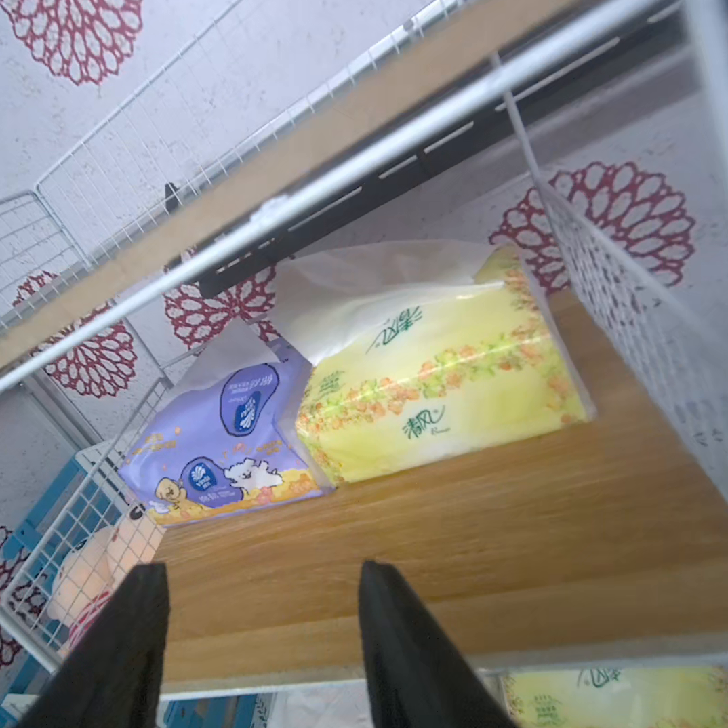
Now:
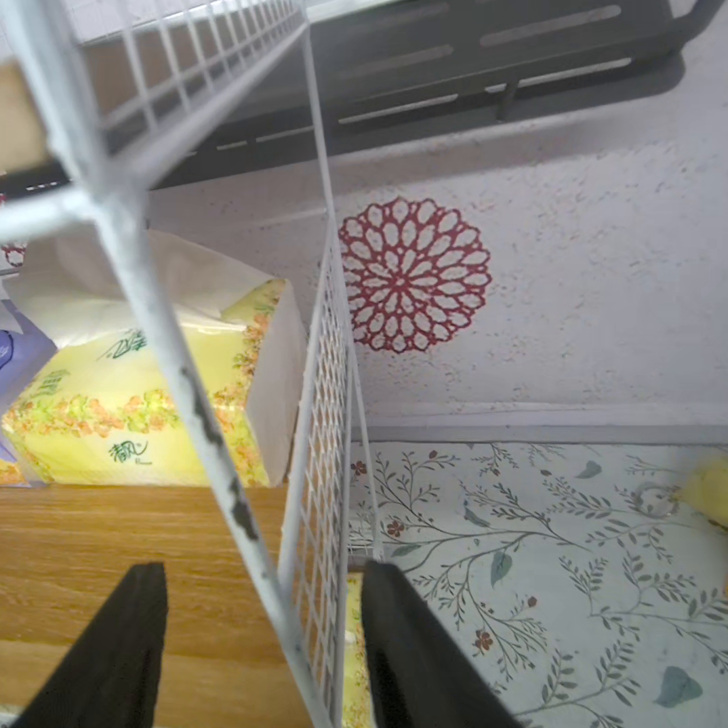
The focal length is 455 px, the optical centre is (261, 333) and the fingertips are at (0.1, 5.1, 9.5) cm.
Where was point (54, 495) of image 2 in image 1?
[344, 497]
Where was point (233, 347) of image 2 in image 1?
[503, 297]
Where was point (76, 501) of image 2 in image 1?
[369, 495]
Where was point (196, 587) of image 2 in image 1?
[553, 524]
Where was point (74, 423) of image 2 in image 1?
[367, 408]
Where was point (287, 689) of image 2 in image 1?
out of view
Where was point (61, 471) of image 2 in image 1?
[352, 466]
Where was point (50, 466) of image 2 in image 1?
[342, 463]
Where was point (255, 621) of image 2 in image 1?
[645, 533]
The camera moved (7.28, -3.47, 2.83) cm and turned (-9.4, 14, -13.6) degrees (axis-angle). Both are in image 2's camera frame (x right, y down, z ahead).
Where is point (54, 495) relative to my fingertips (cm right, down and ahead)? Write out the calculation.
Match in image 1: (344, 497)
Lens distortion: small
Without the rotation = (344, 497) rotated by (9.4, -14, 13.6) degrees = (201, 418)
Shift in x = 201 − 54 = 147 px
Pixels from centre = 201 − 261 = -60 px
Depth = (focal length × move right − pixels from centre × move ahead) ÷ shift = (455 × 7.28 − (-60) × 2.83) ÷ 147 = (3312.4 − (-169.8)) ÷ 147 = 3482.2 ÷ 147 = 23.7 cm
Right of the camera ≈ -10.8 cm
Down from the camera ≈ 7.9 cm
From the fingertips = (right, down, depth) − fingertips = (-10.8, 7.9, 23.7) − (0.1, 5.1, 9.5) = (-10.9, 2.8, 14.2) cm
Would the fingertips close on that exact spot? no
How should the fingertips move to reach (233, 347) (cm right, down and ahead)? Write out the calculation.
Match in image 1: (503, 297)
Lens distortion: small
Without the rotation = (503, 297) rotated by (9.4, -14, 13.6) degrees = (388, 269)
Shift in x = 388 − 233 = 155 px
Pixels from centre = 388 − 261 = 127 px
Depth = (focal length × move right − pixels from centre × move ahead) ÷ shift = (455 × 7.28 − 127 × 2.83) ÷ 155 = (3312.4 − 359.41) ÷ 155 = 2952.99 ÷ 155 = 19.1 cm
Right of the camera = (x − centre x) × depth ÷ focal length = (233 − 261) × 19.1 ÷ 455 = -1.2 cm
Down from the camera = (y − centre y) × depth ÷ focal length = (347 − 333) × 19.1 ÷ 455 = 0.6 cm
From the fingertips = (right, down, depth) − fingertips = (-1.2, 0.6, 19.1) − (0.1, 5.1, 9.5) = (-1.3, -4.5, 9.6) cm
Would the fingertips close on that exact spot? no
